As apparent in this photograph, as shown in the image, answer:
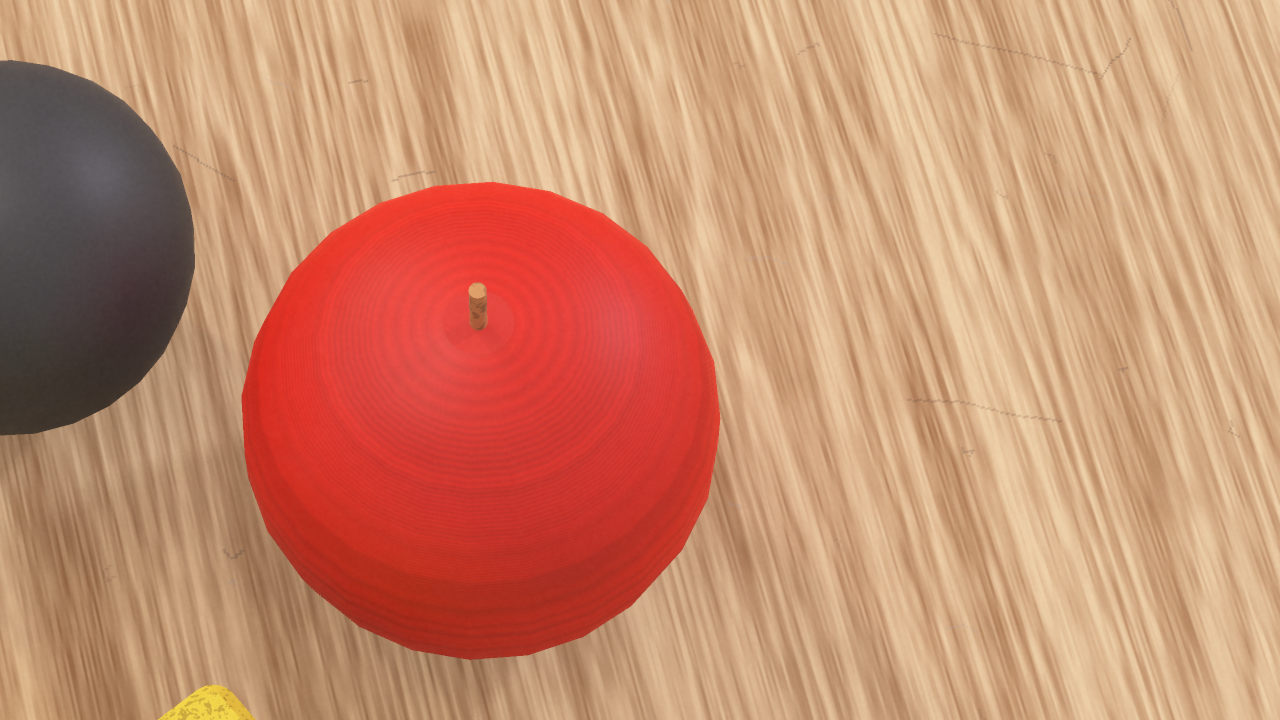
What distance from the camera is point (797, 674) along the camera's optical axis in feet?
2.207

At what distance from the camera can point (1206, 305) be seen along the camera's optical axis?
701mm

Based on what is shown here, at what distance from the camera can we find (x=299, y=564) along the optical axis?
643 millimetres

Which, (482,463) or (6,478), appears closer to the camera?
(482,463)

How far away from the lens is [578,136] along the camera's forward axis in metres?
0.712

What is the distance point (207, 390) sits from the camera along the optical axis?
0.691 m

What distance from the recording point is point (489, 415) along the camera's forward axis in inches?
24.44

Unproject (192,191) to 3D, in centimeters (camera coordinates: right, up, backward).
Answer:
(-7.1, 2.7, -70.6)

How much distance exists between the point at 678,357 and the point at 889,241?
79mm

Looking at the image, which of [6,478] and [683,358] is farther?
[6,478]

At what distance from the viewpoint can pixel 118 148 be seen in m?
0.654

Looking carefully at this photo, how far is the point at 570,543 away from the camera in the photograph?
2.057 feet

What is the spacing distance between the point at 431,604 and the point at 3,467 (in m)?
0.089

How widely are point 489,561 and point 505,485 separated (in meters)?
0.012

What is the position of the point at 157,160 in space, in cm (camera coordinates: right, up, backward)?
(-7.2, 3.0, -66.1)

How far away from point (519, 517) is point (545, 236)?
0.042 m

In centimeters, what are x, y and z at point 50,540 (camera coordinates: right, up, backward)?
(-9.1, -2.8, -68.0)

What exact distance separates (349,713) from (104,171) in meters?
0.090

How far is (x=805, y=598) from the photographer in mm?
678

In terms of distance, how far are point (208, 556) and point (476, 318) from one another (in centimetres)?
8.1
